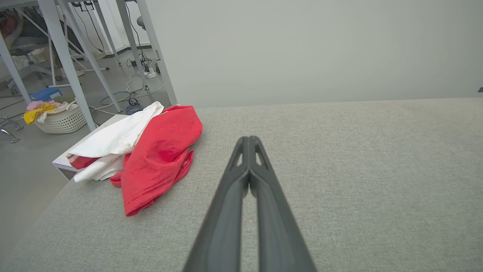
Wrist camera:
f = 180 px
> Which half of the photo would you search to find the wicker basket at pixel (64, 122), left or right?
left
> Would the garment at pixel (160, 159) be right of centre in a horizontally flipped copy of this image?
yes
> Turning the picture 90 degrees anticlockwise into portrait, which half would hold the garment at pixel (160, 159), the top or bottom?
bottom
